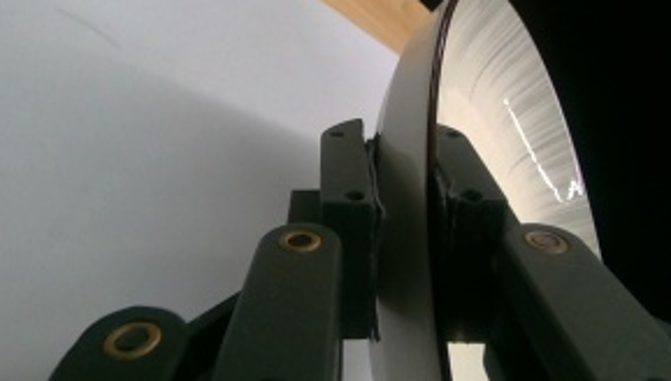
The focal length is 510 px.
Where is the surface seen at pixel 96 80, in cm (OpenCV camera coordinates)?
(-6.9, -3.2, 14.3)

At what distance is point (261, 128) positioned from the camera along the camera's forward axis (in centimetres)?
19.7

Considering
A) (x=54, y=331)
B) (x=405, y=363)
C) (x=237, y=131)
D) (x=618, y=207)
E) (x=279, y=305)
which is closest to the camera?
(x=279, y=305)

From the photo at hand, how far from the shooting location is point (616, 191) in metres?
1.272

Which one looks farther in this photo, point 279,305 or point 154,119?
point 154,119

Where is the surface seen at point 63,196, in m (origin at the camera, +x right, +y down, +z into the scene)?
(-0.070, 0.001, 0.131)

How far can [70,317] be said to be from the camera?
128mm

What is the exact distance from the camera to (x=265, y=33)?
21.2 centimetres

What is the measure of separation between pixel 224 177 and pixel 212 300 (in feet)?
0.137

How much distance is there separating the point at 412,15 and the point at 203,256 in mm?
308

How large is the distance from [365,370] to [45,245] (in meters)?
0.147

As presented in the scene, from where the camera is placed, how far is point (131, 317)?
6.2cm

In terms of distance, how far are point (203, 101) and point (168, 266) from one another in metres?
0.058

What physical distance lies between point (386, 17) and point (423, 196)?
303 mm

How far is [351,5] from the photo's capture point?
0.321 metres

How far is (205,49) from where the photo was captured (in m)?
0.180

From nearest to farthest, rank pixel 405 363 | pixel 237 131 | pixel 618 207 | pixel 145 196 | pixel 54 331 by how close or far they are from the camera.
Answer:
pixel 405 363 < pixel 54 331 < pixel 145 196 < pixel 237 131 < pixel 618 207

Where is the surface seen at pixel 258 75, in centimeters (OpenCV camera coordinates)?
(-3.1, -4.7, 20.2)

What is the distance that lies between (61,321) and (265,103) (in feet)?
0.360

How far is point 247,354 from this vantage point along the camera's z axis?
54mm

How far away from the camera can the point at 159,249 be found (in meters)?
0.151

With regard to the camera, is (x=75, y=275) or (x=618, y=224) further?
(x=618, y=224)

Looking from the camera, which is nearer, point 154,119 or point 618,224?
point 154,119
